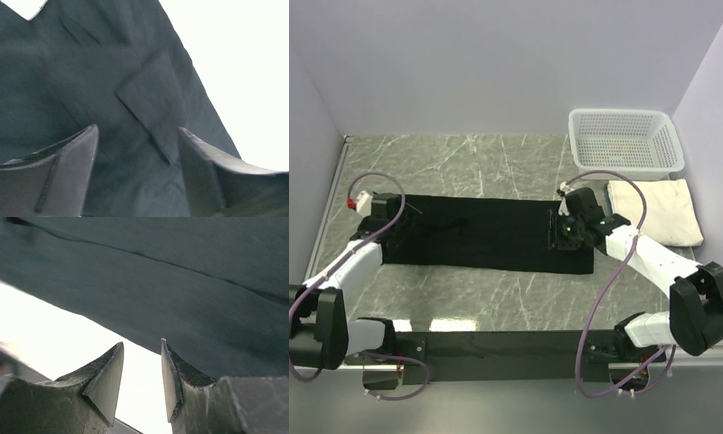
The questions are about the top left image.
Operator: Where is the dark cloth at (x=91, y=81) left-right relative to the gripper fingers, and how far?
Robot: 5.1 cm left
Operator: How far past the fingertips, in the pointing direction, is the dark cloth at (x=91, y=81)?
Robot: 6.0 cm
